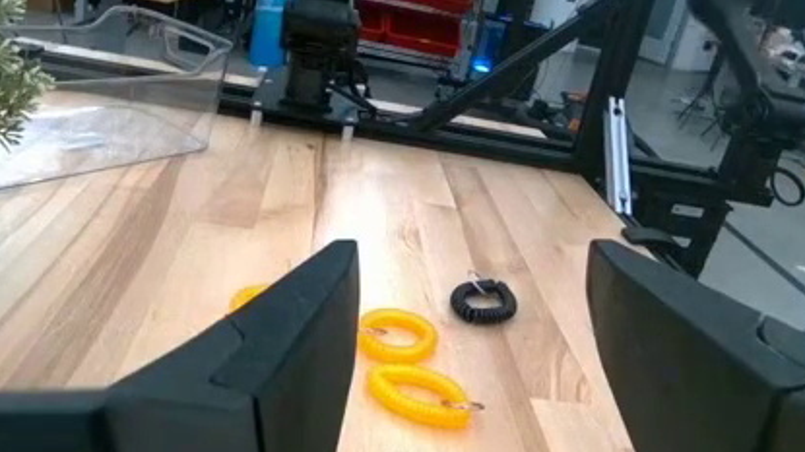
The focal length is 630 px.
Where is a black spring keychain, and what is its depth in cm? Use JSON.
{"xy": [482, 286], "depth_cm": 48.1}
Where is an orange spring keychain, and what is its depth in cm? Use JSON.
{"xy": [390, 319], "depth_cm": 42.2}
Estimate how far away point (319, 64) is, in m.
0.738
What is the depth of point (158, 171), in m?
0.561
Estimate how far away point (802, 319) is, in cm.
263.6
